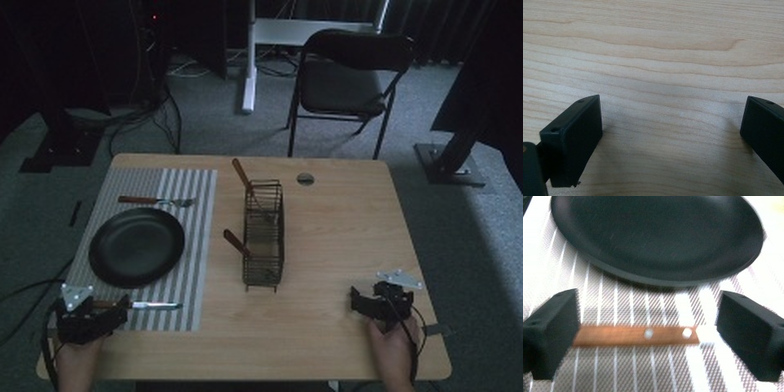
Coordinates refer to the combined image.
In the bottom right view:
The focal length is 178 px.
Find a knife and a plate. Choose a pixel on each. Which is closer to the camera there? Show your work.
Knife: at (638, 336), depth ≈ 11.8 cm
Plate: at (654, 237), depth ≈ 18.3 cm
Comparison: 11.8 < 18.3
Answer: knife
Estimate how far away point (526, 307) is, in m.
0.14
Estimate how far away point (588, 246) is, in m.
0.15
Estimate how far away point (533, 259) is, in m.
0.16
